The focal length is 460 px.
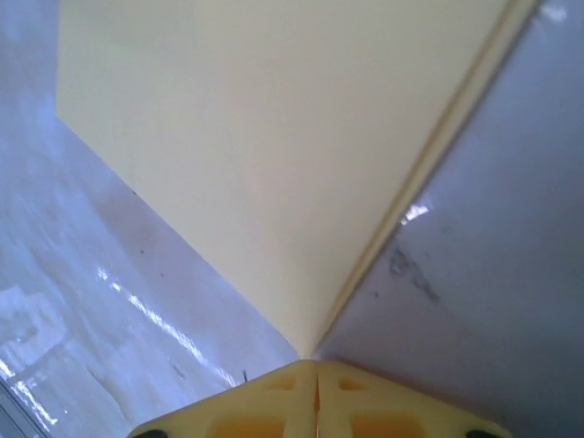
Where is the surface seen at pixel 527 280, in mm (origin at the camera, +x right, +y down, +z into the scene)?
(33, 9, 62)

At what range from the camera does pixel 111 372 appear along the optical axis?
0.543 feet

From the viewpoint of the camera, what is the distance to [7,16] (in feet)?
0.419

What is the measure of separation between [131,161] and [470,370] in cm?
8.8

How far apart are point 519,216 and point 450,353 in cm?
2.6

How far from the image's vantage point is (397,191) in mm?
70

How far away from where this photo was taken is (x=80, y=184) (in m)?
0.133

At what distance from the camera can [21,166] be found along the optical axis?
15.4cm

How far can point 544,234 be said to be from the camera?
0.058 m

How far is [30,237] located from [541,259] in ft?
0.557

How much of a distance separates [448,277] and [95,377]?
15.4 centimetres

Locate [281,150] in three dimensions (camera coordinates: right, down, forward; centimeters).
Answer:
(-0.2, -1.2, 8.1)

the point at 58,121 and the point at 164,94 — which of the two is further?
the point at 58,121

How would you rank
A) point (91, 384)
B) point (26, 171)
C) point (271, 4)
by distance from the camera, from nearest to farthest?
point (271, 4) → point (26, 171) → point (91, 384)

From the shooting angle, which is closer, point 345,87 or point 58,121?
point 345,87

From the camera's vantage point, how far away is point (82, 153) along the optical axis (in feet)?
0.413

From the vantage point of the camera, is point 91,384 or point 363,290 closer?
point 363,290

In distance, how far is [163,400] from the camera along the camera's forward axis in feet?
0.478

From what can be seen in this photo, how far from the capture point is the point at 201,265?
0.108 metres

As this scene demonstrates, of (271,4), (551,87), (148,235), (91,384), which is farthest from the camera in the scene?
(91,384)

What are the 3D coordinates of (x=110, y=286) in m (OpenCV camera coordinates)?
(-0.055, 0.020, 0.142)

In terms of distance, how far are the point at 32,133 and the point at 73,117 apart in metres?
0.027

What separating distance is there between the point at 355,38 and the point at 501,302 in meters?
0.044
